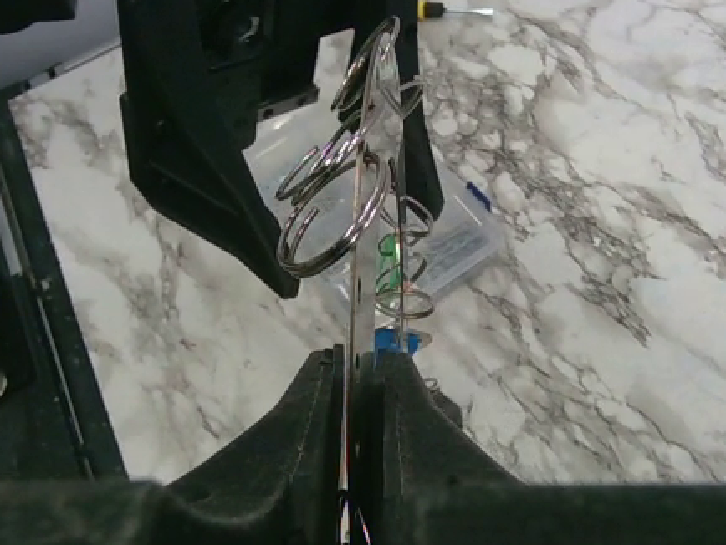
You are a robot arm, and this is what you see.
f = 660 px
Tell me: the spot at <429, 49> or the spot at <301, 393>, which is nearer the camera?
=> the spot at <301, 393>
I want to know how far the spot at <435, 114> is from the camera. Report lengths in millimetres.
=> around 598 millimeters
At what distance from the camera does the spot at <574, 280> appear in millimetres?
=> around 499 millimeters
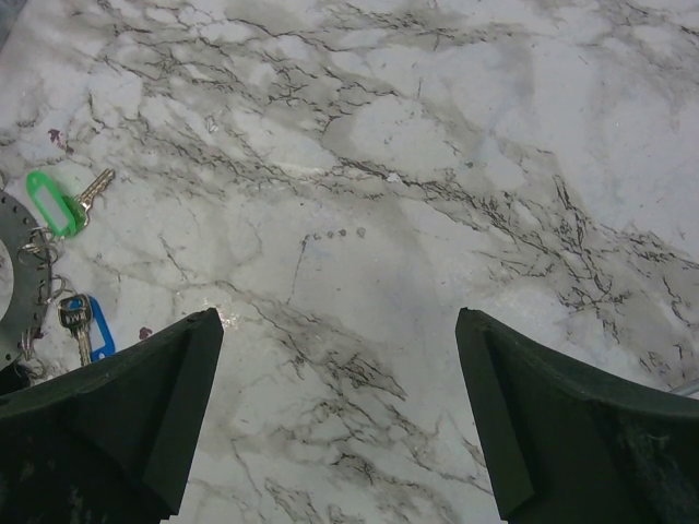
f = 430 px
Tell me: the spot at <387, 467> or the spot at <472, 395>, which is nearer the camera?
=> the spot at <472, 395>
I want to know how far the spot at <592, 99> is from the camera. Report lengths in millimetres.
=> around 244 millimeters
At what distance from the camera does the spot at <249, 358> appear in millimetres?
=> around 266 millimeters
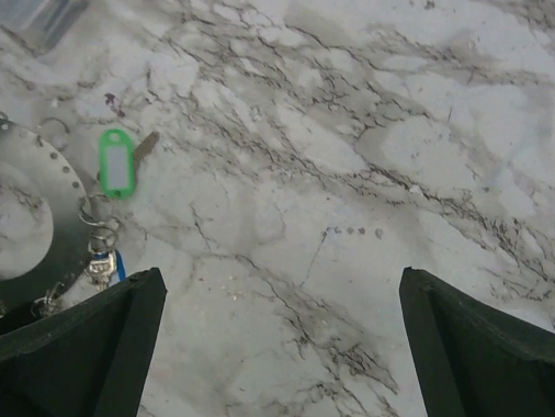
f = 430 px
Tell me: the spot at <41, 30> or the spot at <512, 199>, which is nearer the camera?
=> the spot at <512, 199>
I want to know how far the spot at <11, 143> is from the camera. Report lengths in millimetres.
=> around 334 millimeters
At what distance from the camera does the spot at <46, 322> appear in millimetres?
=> around 100 millimeters
